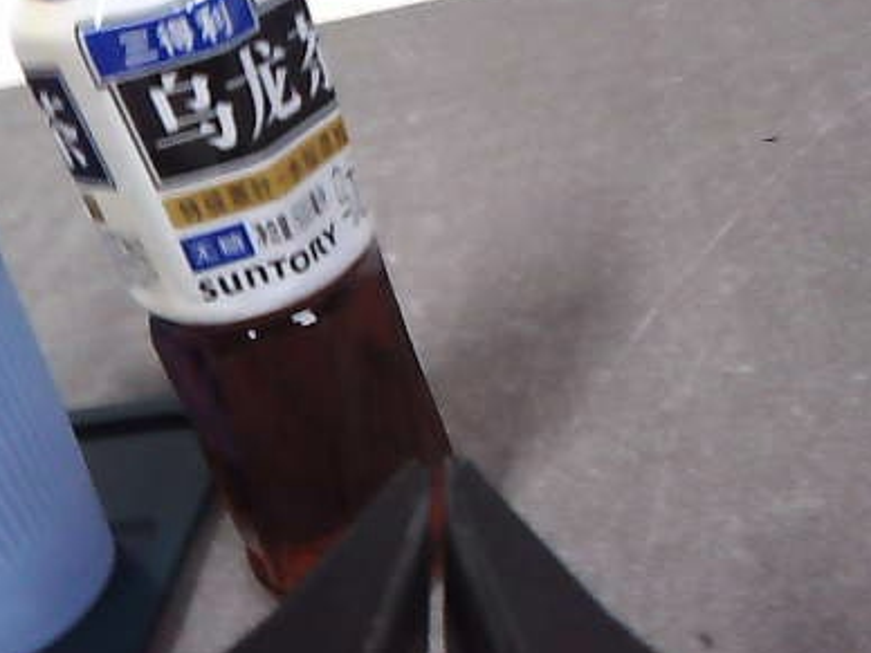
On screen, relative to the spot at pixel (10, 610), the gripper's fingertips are higher.
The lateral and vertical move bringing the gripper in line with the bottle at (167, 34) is 49 millimeters to the left and 42 millimeters up.
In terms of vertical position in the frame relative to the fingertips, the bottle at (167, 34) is further up.
